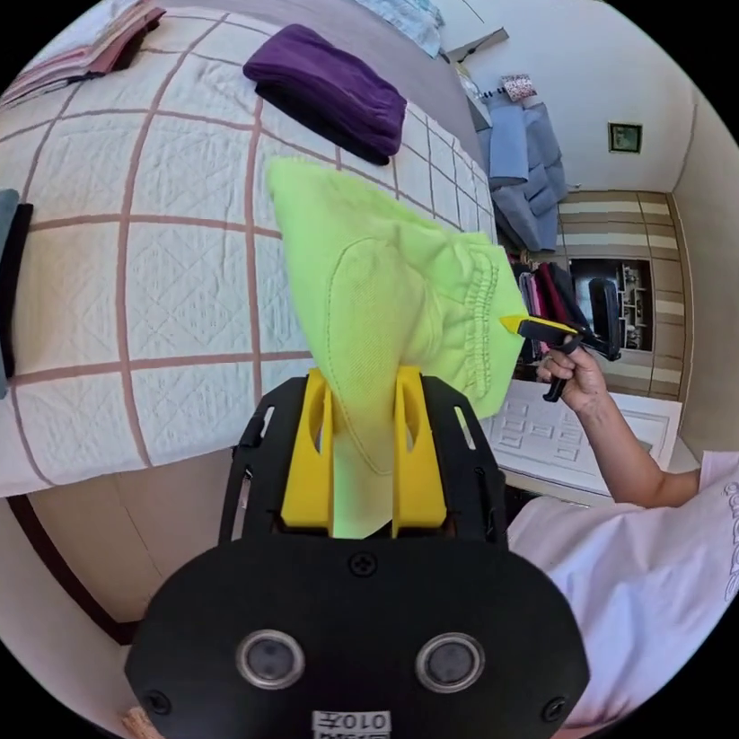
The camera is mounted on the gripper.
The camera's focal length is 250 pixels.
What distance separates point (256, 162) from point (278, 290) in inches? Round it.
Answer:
Approximately 9 in.
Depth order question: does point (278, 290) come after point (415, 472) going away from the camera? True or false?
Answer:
True.
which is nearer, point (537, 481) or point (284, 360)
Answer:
Point (284, 360).
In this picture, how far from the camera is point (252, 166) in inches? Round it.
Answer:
Approximately 12 in.
